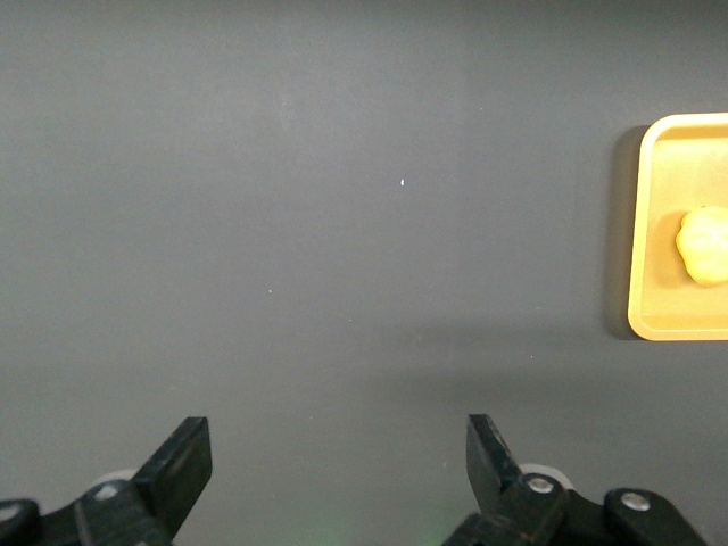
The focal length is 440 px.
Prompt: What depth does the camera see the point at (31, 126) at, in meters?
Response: About 0.556 m.

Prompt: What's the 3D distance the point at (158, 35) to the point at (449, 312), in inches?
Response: About 19.5 in.

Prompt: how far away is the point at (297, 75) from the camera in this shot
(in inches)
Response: About 20.9 in.

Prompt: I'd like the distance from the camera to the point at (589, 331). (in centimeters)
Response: About 56.5 cm.

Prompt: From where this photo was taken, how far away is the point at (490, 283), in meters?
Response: About 0.562 m.

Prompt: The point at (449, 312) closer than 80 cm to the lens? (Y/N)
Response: Y.

